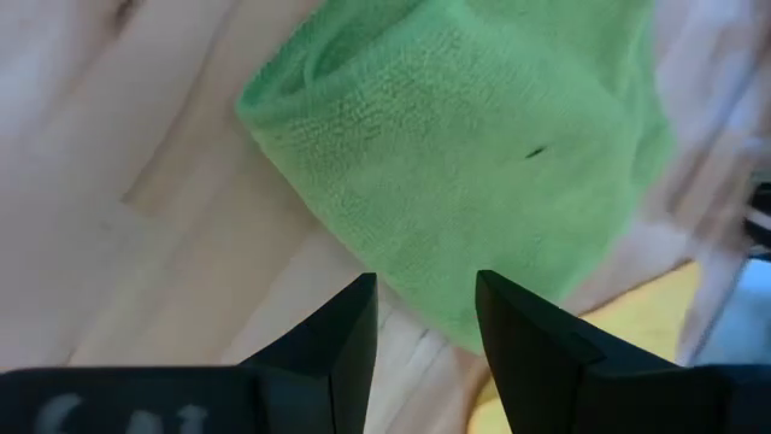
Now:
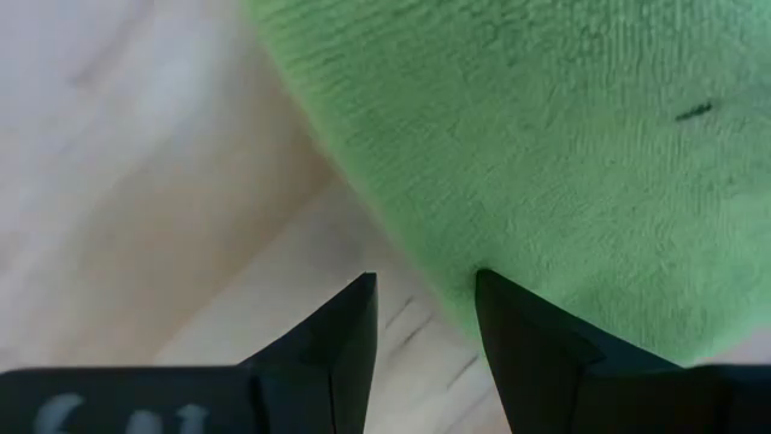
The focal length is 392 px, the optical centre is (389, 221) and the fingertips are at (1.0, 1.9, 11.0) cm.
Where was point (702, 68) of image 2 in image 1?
[534, 128]
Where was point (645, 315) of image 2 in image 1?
[530, 272]
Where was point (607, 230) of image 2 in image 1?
[499, 226]
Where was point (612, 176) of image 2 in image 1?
[497, 195]
